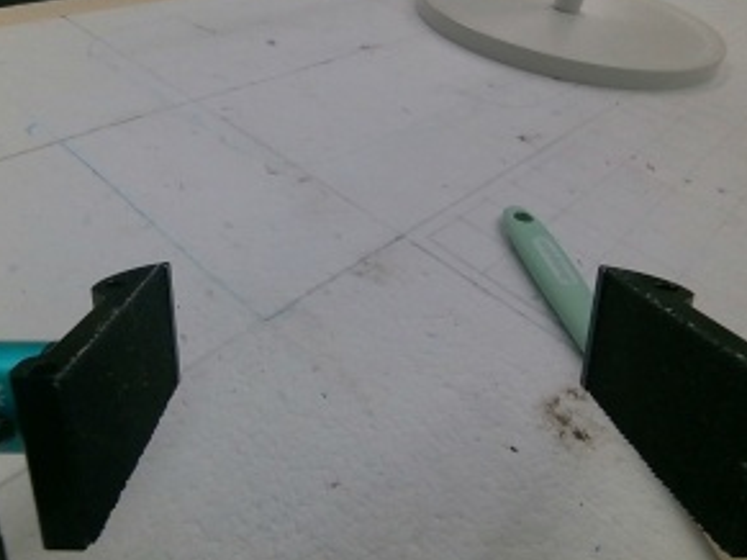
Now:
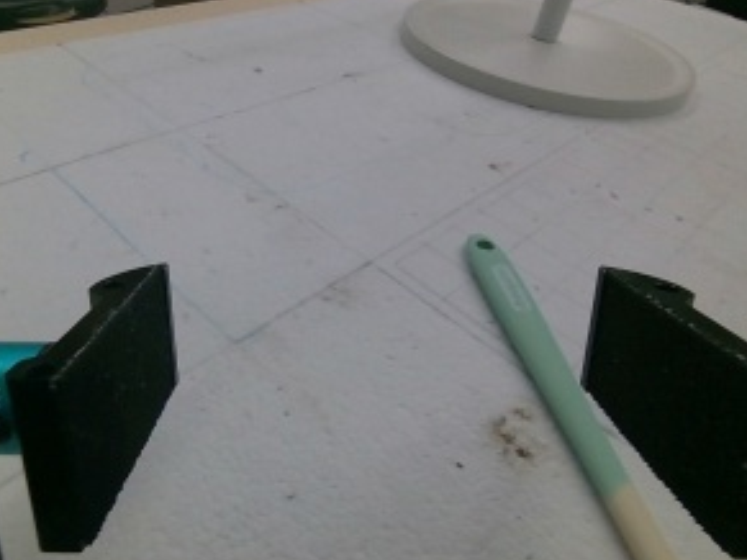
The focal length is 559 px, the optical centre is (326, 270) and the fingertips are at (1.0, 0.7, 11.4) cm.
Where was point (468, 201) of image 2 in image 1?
[500, 173]
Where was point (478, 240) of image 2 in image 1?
[515, 211]
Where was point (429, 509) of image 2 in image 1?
[485, 497]
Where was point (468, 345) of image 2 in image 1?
[513, 321]
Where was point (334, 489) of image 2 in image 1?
[381, 475]
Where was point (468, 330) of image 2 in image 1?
[511, 305]
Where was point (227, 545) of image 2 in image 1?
[268, 538]
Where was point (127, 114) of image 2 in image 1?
[136, 86]
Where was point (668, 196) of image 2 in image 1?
[708, 168]
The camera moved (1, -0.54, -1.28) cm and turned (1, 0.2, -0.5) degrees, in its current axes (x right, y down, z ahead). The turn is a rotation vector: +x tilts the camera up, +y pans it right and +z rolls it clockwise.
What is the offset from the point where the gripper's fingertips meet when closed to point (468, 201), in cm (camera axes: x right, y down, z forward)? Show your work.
Same point in image 1: (500, 173)
Lens distortion: small
With the camera's turn undone = (500, 173) rotated by (-1, -0.2, 0.5) degrees = (498, 185)
Shift in x = 498 − 468 = 30 px
Pixels from centre = 498 − 326 = 172 px
Depth = (focal length × move right − pixels from centre × move ahead) / shift = (559 × 1 − 172 × (-1.28)) / 30 = (559 − (-220.16)) / 30 = 779.16 / 30 = 26.0 cm
Right of the camera = (x − centre x) × depth / focal length = (468 − 326) × 26.0 / 559 = 6.6 cm
Down from the camera = (y − centre y) × depth / focal length = (201 − 270) × 26.0 / 559 = -3.2 cm
Offset = (right, down, depth) − fingertips = (6.6, -3.2, 26.0) − (1.0, 0.7, 11.4) = (5.6, -3.9, 14.6) cm
Between the fingers? no
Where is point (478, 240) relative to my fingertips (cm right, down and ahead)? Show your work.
Same point in image 1: (515, 211)
Lens distortion: small
With the camera's turn undone = (515, 211) rotated by (-1, -0.2, 0.5) degrees = (513, 223)
Shift in x = 513 − 478 = 35 px
Pixels from centre = 513 − 326 = 187 px
Depth = (focal length × move right − pixels from centre × move ahead) / shift = (559 × 1 − 187 × (-1.28)) / 35 = (559 − (-239.36)) / 35 = 798.36 / 35 = 22.8 cm
Right of the camera = (x − centre x) × depth / focal length = (478 − 326) × 22.8 / 559 = 6.2 cm
Down from the camera = (y − centre y) × depth / focal length = (240 − 270) × 22.8 / 559 = -1.2 cm
Offset = (right, down, depth) − fingertips = (6.2, -1.2, 22.8) − (1.0, 0.7, 11.4) = (5.2, -1.9, 11.4) cm
Between the fingers? no
